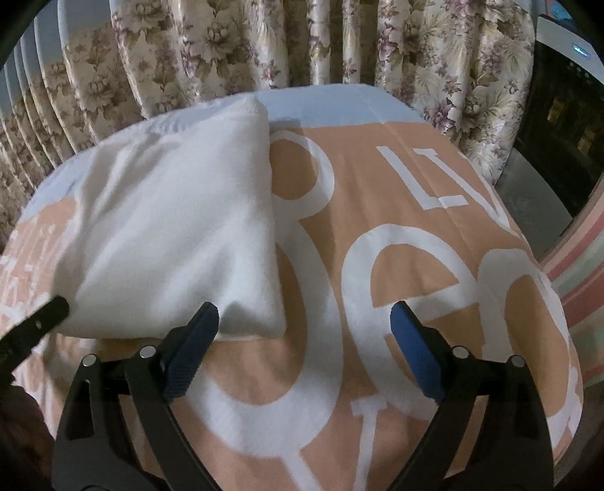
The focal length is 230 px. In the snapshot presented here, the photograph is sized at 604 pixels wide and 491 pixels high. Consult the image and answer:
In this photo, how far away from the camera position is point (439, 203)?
0.192m

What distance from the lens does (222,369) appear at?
0.388 feet

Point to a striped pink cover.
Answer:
(581, 287)

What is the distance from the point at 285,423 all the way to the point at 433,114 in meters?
0.753

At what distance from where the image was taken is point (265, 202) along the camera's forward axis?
146mm

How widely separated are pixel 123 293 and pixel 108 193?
0.309 ft

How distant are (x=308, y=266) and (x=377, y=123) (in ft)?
0.835

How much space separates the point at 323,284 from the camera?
15.1 cm

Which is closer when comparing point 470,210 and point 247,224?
point 247,224

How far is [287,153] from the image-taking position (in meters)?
0.249

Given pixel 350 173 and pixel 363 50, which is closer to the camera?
pixel 350 173

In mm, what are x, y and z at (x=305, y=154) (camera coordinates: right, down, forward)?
(4, -96, 246)

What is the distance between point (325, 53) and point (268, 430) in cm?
69.8

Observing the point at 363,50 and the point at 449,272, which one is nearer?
the point at 449,272

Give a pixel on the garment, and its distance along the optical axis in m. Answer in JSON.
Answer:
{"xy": [177, 230], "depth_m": 0.134}

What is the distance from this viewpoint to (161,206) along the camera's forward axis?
0.142 m

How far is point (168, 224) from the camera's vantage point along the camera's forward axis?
13.5 cm

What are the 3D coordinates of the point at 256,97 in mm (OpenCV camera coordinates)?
(-90, -285, 392)

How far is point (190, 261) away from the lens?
128 millimetres
